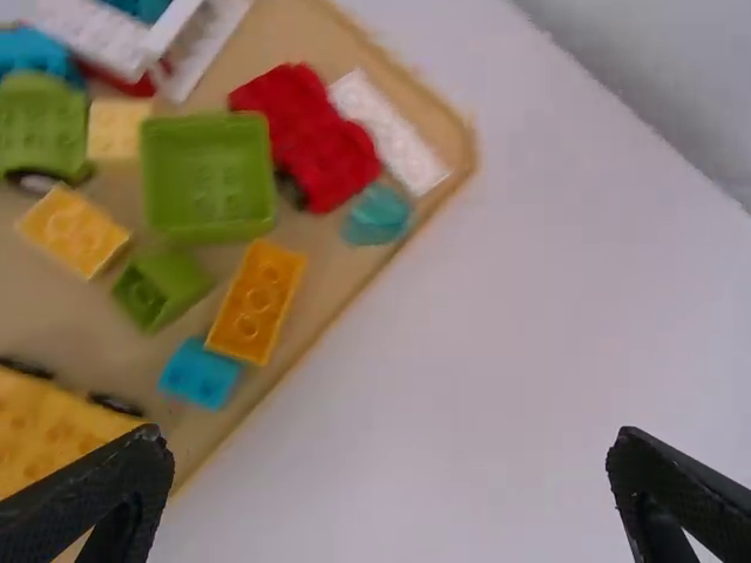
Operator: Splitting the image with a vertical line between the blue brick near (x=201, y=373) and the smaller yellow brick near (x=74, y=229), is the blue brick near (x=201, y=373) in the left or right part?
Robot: Right.
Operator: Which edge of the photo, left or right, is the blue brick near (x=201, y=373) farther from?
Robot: Right.
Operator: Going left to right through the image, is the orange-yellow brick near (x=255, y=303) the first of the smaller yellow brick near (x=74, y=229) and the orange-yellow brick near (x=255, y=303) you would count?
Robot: No.
